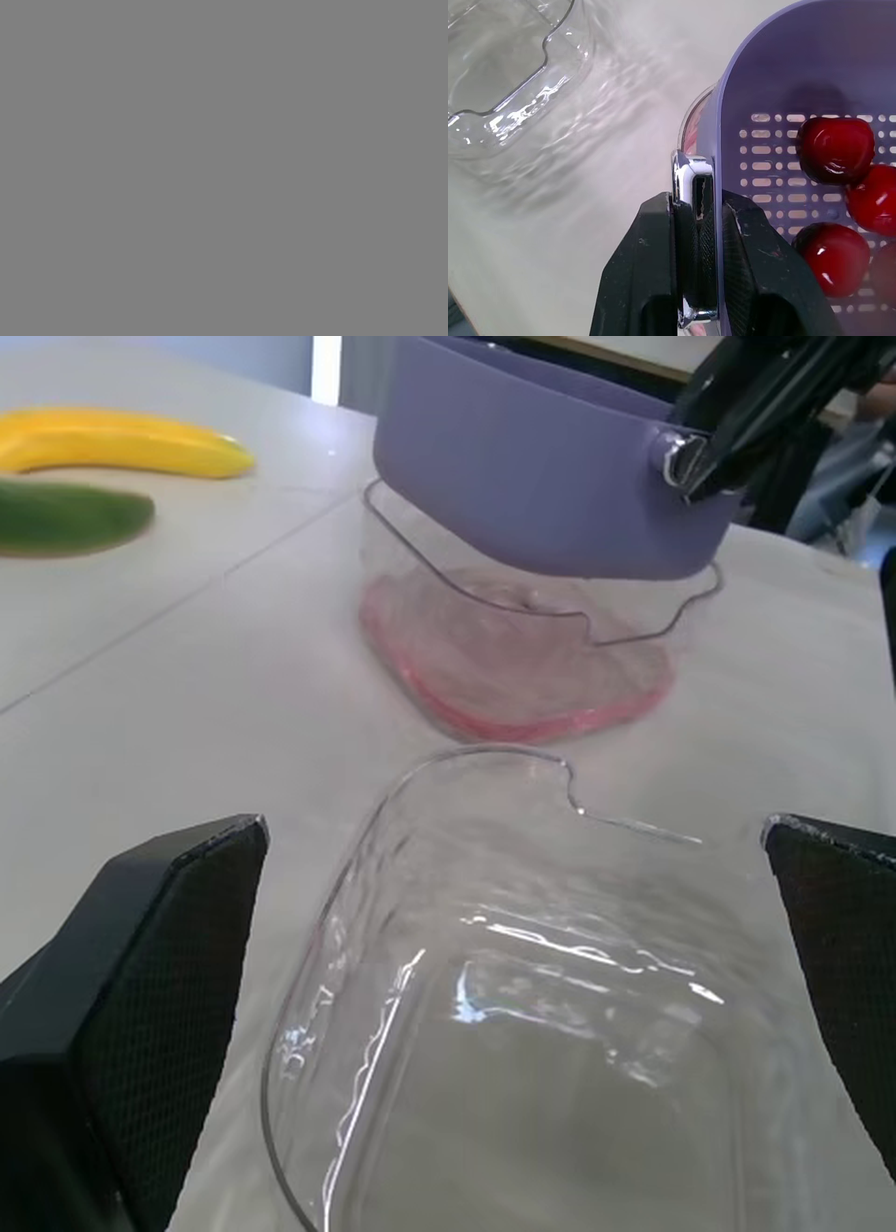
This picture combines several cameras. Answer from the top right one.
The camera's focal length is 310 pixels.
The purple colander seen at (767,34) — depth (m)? 0.090
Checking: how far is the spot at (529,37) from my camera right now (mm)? 250
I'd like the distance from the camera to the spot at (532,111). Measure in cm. 24.0
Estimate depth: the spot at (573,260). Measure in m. 0.221
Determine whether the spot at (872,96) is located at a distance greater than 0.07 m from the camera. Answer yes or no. Yes
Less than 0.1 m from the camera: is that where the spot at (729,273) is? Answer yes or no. Yes
